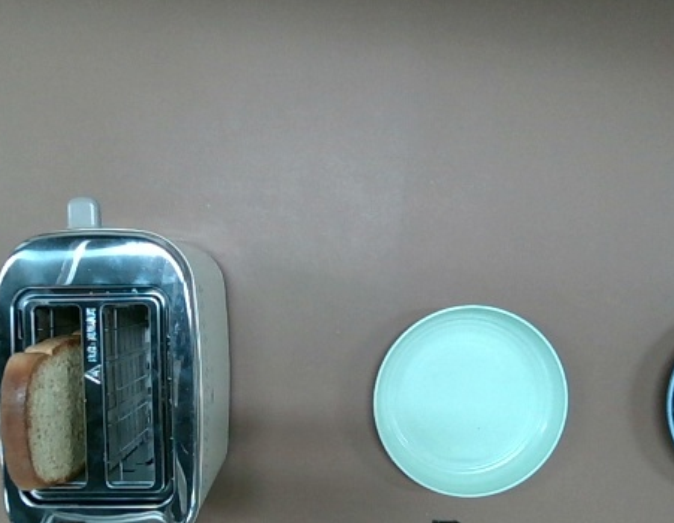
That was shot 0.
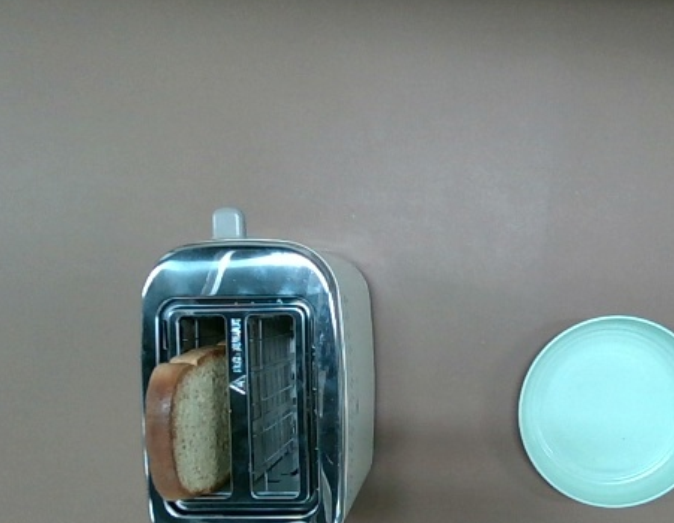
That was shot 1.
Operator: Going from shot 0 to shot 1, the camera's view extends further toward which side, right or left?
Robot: Left
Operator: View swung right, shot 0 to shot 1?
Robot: No
